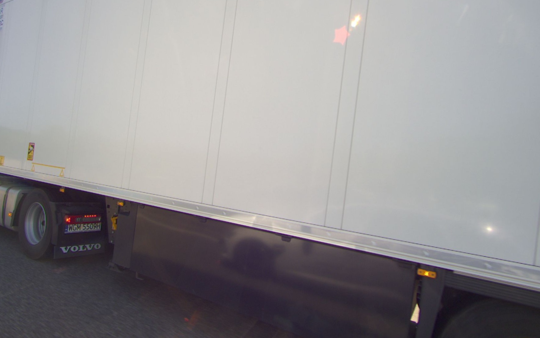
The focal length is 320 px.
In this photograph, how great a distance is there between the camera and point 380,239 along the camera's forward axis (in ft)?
7.08

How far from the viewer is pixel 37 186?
18.0 feet

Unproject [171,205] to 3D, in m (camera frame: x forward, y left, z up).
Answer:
(3.11, 0.97, -0.34)

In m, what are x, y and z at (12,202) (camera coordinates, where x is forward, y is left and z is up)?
(4.96, 4.08, -0.52)

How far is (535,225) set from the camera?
6.00 ft

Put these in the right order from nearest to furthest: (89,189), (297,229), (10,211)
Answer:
(297,229) < (89,189) < (10,211)

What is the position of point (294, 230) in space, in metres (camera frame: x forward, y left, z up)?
(2.38, -0.18, -0.44)

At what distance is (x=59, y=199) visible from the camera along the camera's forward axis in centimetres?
450

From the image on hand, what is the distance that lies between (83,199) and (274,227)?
4106mm

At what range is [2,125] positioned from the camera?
5.25 metres

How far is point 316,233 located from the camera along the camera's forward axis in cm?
228

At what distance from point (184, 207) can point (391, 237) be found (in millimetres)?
1842

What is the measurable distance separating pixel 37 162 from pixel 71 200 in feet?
2.23

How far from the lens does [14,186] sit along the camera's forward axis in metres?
5.07

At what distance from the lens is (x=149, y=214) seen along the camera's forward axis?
4364 mm

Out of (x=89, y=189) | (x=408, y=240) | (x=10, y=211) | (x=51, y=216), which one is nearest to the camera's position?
(x=408, y=240)

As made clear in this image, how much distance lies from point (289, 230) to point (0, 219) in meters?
5.23

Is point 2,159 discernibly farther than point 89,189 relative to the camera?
Yes

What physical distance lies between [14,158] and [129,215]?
2495 millimetres

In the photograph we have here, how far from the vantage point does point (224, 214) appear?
2796 millimetres

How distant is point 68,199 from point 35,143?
0.92 metres

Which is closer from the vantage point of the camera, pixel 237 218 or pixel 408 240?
pixel 408 240

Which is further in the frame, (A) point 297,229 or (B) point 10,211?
(B) point 10,211
